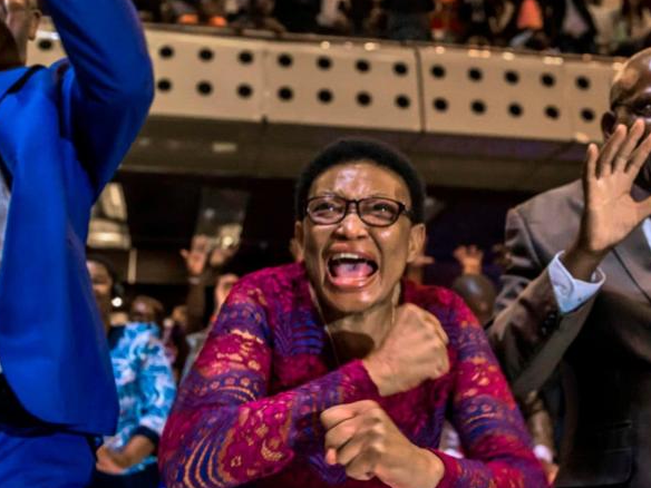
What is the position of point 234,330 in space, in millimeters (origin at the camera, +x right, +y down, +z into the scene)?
(-159, 150, 1565)

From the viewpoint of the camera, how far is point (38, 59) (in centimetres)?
692

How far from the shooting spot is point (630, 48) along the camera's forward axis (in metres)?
8.77

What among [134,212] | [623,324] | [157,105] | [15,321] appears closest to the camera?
[15,321]

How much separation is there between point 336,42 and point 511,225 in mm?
5783

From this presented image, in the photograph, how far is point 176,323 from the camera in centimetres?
711

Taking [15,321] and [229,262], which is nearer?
[15,321]

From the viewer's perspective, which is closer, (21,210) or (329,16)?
(21,210)

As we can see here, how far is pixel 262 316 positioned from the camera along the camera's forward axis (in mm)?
1617

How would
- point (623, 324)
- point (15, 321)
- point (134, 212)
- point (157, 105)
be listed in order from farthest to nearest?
1. point (134, 212)
2. point (157, 105)
3. point (623, 324)
4. point (15, 321)

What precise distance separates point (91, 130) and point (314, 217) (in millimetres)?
424

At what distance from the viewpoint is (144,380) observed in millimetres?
3633

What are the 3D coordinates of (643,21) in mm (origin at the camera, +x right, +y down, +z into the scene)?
(3165, -2223, 9192)

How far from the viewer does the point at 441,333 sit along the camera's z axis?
4.80 ft

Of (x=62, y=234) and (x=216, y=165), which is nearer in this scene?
(x=62, y=234)

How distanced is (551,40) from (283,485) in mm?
7925

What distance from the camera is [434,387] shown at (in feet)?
5.34

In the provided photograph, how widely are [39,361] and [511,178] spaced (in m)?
7.39

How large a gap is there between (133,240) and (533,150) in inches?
245

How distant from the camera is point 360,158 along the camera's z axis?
167 centimetres

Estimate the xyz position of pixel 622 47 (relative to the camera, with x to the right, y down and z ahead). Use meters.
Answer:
(2.82, -1.88, 8.78)

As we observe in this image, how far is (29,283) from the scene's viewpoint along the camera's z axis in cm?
134

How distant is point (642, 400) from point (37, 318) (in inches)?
47.1
